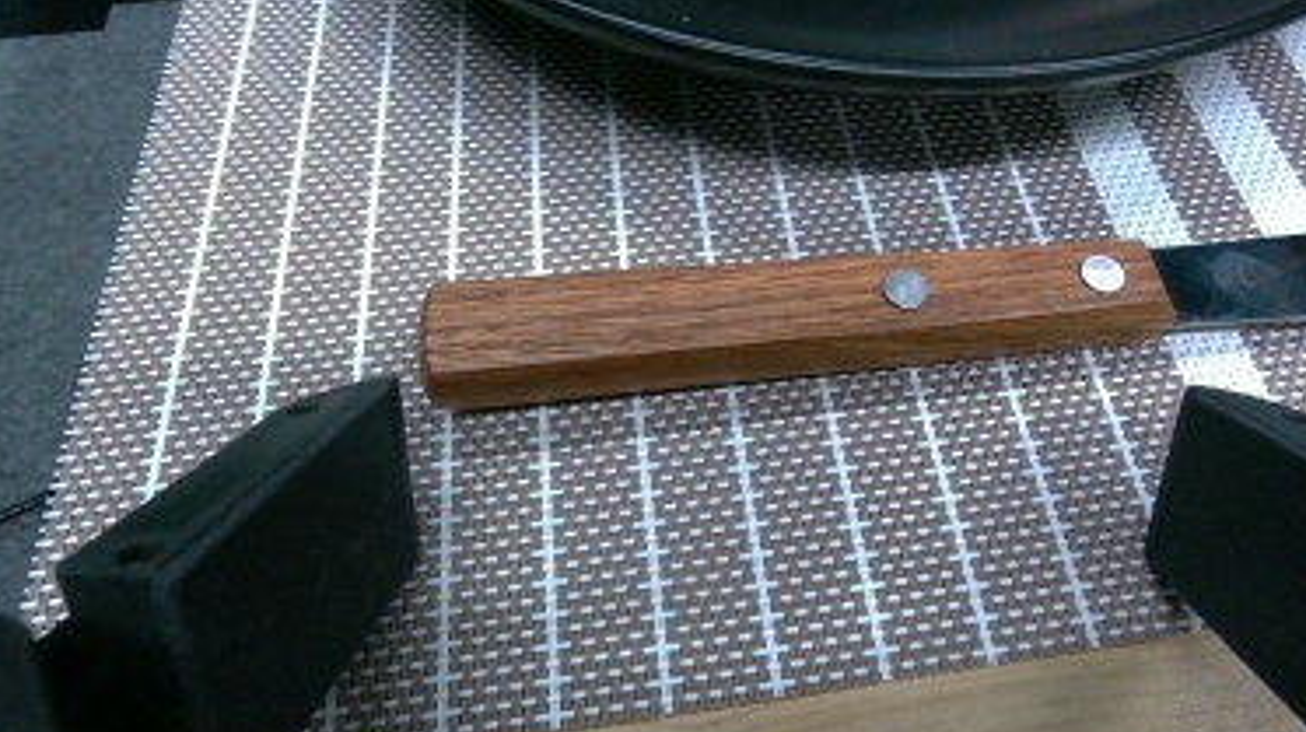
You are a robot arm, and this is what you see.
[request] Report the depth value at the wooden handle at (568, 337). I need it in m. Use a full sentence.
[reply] The camera sees the wooden handle at (568, 337) at a depth of 0.096 m.
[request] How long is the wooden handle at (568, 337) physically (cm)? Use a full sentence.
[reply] From one end to the other, the wooden handle at (568, 337) is roughly 9.9 cm.
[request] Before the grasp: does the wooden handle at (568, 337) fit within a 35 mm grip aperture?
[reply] Yes
